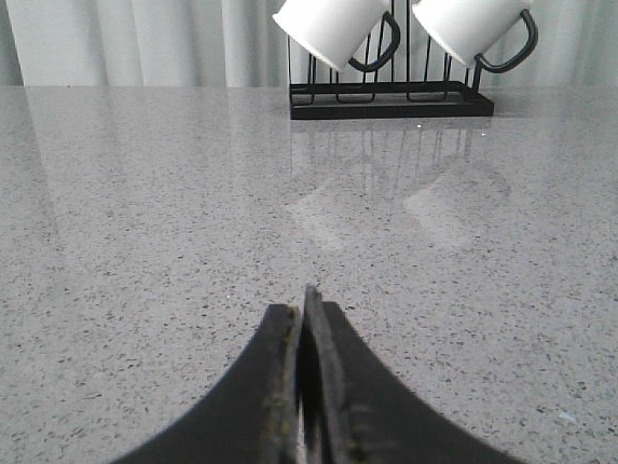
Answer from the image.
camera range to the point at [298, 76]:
75 centimeters.
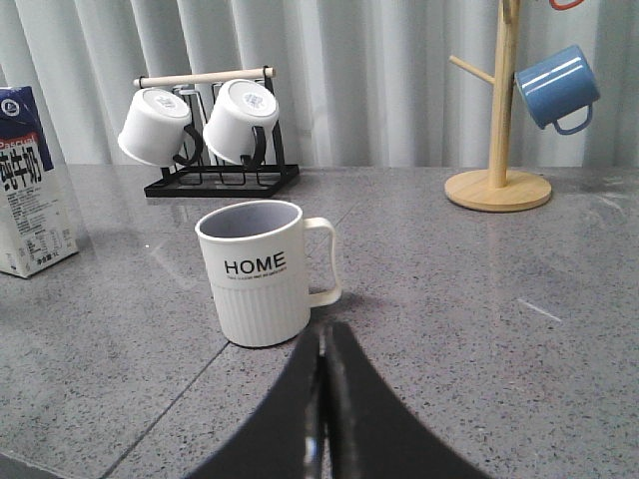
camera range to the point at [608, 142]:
74 centimeters.
